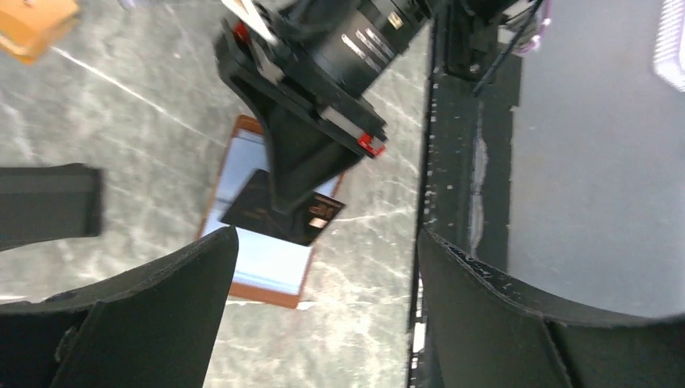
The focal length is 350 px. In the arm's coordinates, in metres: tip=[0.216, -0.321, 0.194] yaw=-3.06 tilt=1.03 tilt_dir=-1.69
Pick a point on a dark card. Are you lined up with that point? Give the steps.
Dark card: pixel (298, 226)
Where the gripper would land if lowered straight down: (281, 234)
Offset right in the image: about 0.013 m
Offset up in the image: about 0.006 m
Image right, in the arm's axes = (cos(yaw), sin(yaw)) = (cos(-3.06), sin(-3.06)) = (-0.997, -0.082)
Image up, in the arm's axes = (-sin(yaw), cos(yaw)) = (0.082, -0.997)
Move = offset right * image right + offset up * image up = 0.013 * (-0.997, -0.082) + 0.006 * (0.082, -0.997) = (-0.012, -0.007) m
Target = tip + move = (0.216, -0.321) + (-0.012, -0.007) = (0.204, -0.328) m
Length of the move = sqrt((-0.012)^2 + (-0.007)^2) = 0.014 m
Lined up (within 0.02 m)? 0.014 < 0.02, so yes
